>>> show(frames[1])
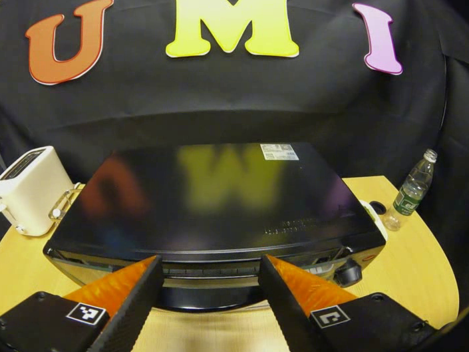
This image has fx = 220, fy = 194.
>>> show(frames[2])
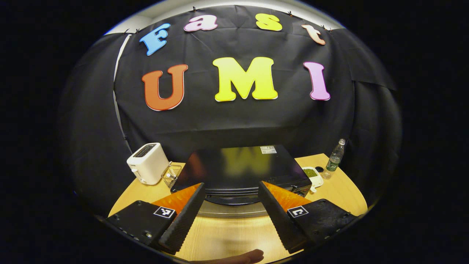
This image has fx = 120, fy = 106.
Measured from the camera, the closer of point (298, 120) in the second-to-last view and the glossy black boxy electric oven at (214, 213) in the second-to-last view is the glossy black boxy electric oven at (214, 213) in the second-to-last view.
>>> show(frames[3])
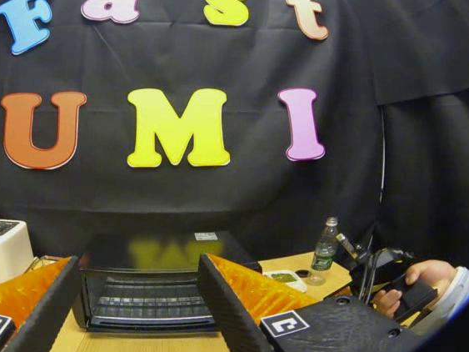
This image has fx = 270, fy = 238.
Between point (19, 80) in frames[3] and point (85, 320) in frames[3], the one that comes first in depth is point (85, 320) in frames[3].
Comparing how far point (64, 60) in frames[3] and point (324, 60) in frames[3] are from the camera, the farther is point (324, 60) in frames[3].
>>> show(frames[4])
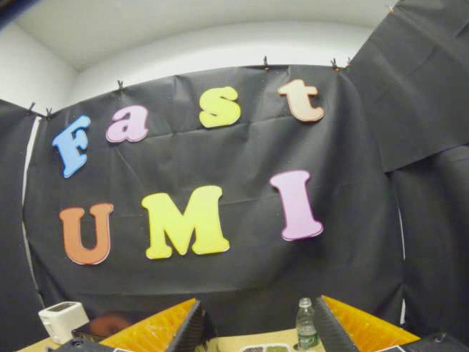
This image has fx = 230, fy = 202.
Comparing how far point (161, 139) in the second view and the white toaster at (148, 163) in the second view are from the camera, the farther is point (161, 139) in the second view.
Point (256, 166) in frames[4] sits 38.2 in from the camera.
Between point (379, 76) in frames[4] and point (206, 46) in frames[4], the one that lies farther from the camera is point (206, 46) in frames[4].
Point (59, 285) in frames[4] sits 28.4 in from the camera.
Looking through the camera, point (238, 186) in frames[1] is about 8.2 in away.
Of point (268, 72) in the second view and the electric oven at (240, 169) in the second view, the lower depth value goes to the electric oven at (240, 169) in the second view.
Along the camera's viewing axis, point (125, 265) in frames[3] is 15.5 in out.
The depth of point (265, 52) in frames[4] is 49.1 in.
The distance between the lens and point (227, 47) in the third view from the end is 18.9 in.
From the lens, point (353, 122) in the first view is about 21.4 in away.
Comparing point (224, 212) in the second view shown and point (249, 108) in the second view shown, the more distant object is point (249, 108) in the second view shown.
